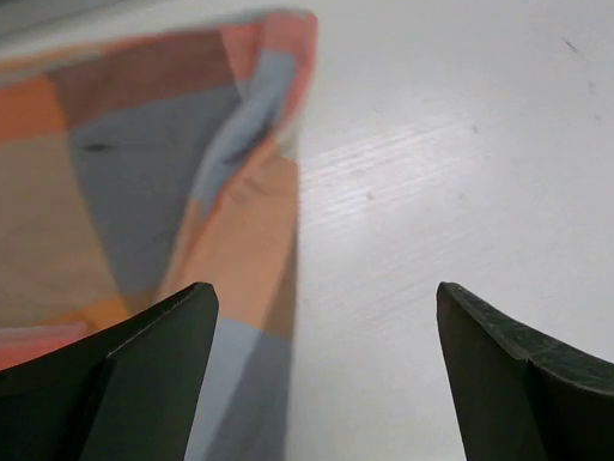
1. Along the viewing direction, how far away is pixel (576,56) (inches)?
12.2 in
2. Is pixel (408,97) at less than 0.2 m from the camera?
no
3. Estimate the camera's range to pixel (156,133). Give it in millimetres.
280 mm
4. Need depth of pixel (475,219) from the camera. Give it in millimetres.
295 mm
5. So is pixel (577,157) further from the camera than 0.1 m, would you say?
yes
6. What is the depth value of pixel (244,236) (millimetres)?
273 mm
